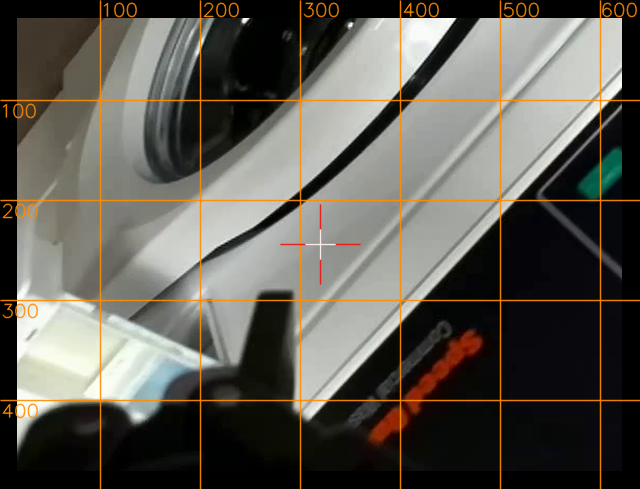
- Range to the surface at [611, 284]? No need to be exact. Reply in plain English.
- About 29 centimeters.
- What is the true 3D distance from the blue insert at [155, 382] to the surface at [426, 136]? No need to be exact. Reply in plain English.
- 21 centimeters
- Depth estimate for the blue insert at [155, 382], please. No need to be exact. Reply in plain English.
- About 45 centimeters.
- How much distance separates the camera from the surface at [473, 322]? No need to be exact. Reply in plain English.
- Around 33 centimeters.
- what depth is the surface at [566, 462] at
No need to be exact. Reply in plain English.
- Roughly 28 centimeters from the viewpoint.
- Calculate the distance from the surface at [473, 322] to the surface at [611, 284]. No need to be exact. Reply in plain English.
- That's roughly 6 centimeters.
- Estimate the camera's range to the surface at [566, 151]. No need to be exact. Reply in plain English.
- It's about 33 centimeters away.
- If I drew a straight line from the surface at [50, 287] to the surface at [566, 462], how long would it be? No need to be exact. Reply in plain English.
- Just about 26 centimeters.
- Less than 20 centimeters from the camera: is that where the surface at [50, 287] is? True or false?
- false
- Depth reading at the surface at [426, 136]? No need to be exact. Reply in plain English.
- Close to 40 centimeters.
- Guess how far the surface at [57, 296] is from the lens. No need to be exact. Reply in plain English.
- About 40 centimeters.
